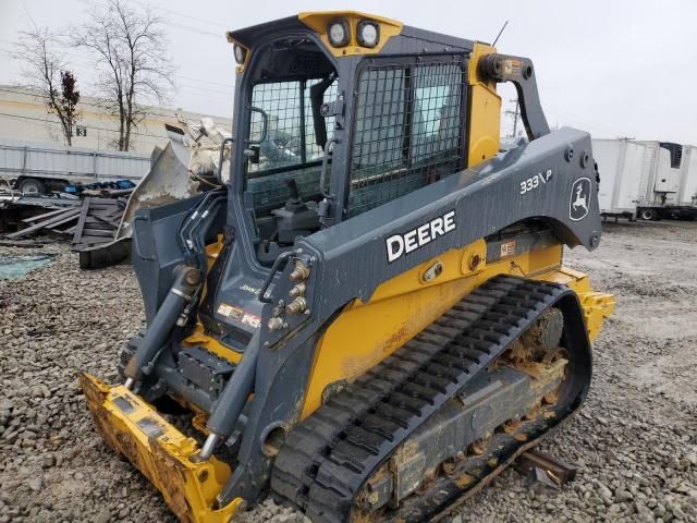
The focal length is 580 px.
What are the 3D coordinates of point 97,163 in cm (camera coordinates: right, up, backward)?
(-871, 338, -2025)

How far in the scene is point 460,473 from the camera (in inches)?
119

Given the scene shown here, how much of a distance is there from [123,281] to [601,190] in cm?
1469

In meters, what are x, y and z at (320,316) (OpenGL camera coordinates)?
(-0.11, -0.22, -2.36)

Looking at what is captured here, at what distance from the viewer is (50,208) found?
11.9 metres

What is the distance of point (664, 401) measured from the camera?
452 centimetres

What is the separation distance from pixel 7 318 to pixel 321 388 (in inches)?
176

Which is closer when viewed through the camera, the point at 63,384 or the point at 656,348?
the point at 63,384

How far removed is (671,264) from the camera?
1147 centimetres

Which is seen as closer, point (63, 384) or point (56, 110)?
point (63, 384)

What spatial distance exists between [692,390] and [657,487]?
1797mm

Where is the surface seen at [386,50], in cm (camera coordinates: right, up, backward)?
(18, 101, -281)

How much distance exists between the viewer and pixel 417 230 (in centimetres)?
264

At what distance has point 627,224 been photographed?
19.2m

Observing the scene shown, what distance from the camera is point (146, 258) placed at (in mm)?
3594

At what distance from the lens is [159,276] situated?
3.56 meters

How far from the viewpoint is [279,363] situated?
245 cm

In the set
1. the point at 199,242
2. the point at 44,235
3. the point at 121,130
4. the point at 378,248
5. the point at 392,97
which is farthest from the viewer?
the point at 121,130

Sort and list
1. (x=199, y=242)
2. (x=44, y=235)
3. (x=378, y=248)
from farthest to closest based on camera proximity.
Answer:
(x=44, y=235)
(x=199, y=242)
(x=378, y=248)

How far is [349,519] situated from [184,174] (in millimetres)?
6102

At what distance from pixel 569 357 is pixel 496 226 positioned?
1390mm

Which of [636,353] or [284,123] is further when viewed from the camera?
[636,353]

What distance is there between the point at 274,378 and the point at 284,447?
32 cm
